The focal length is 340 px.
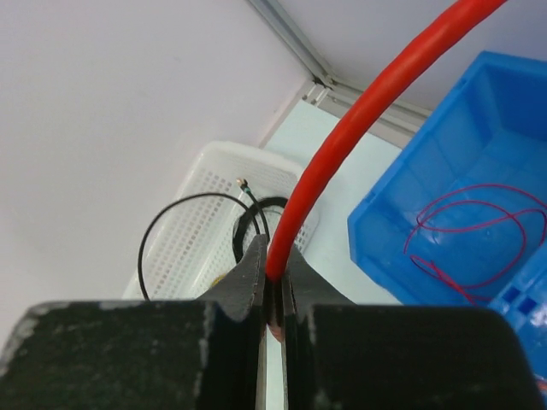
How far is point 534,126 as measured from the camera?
33.2cm

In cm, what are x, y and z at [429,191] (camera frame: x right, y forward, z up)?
(16.9, 37.0, 1.7)

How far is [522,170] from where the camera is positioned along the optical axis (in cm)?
34.8

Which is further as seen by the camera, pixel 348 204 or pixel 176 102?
pixel 176 102

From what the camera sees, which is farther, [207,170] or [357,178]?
[207,170]

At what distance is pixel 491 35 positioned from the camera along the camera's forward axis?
0.956 feet

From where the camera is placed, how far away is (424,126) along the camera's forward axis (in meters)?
0.317

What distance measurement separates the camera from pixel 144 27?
0.479 m

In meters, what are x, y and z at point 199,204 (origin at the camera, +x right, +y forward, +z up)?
(-0.138, 0.594, 0.005)

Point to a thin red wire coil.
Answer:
(479, 231)

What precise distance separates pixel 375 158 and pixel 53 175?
0.489m

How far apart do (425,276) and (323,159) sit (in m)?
0.340

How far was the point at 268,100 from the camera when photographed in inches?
25.23

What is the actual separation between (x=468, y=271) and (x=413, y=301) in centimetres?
7.9

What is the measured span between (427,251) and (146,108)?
46.3 cm

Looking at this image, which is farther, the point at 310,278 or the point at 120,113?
the point at 120,113

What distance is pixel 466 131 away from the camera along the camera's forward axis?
34.7cm

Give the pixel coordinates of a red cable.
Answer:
[359, 128]

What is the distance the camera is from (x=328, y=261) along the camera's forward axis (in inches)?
18.05
